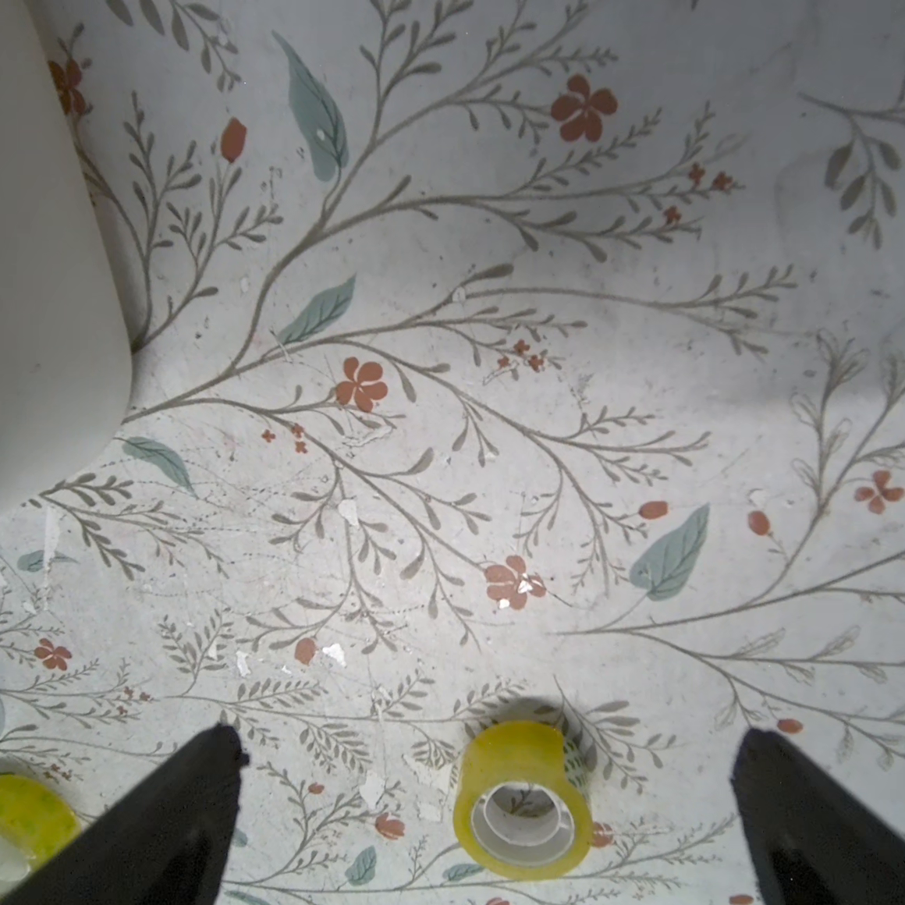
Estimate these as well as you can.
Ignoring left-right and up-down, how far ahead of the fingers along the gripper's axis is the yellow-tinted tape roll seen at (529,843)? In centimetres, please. ~4.8 cm
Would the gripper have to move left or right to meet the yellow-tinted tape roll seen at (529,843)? right
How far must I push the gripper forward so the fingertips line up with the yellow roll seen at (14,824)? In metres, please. ~0.065 m
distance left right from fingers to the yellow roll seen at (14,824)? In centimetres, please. 19.7 cm to the left
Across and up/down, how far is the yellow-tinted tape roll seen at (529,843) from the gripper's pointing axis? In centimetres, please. 1.1 cm to the right, 11.1 cm down
